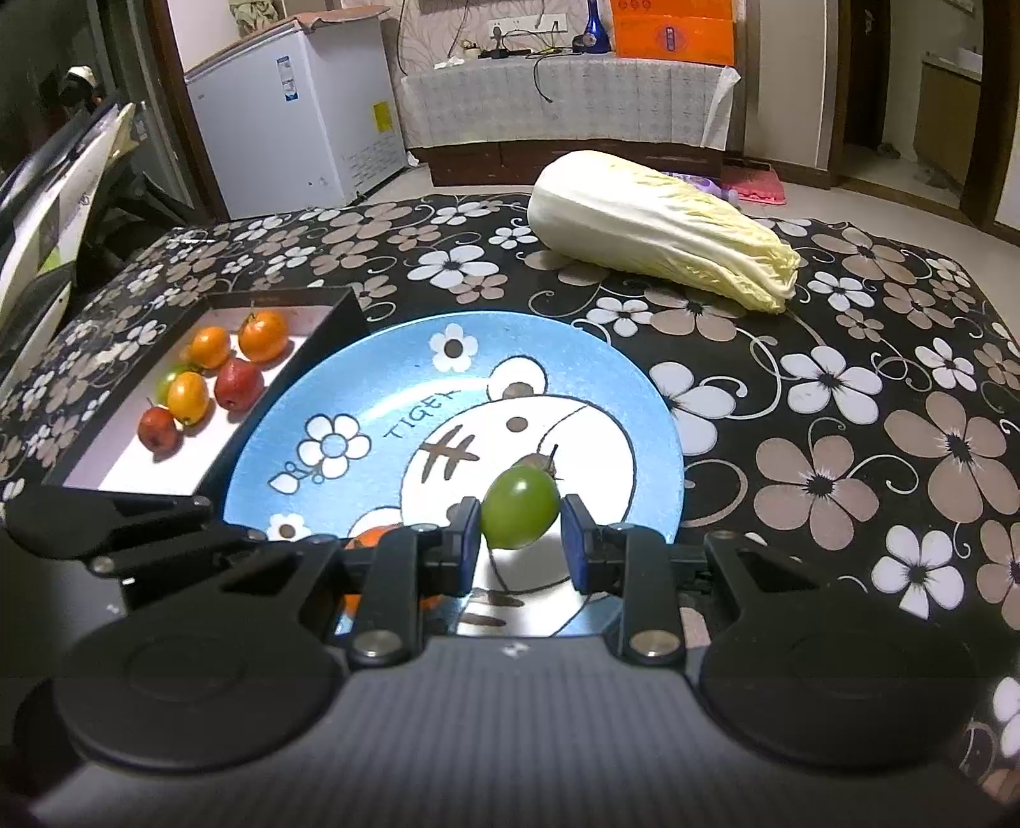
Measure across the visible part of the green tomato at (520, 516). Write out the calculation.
Real span ~ 2.8 cm
Endpoints: (520, 462), (520, 549)
Span in pixels = 549 - 462 = 87 px
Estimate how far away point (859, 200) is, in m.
1.54
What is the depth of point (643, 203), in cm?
29.4
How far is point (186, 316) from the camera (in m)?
0.32
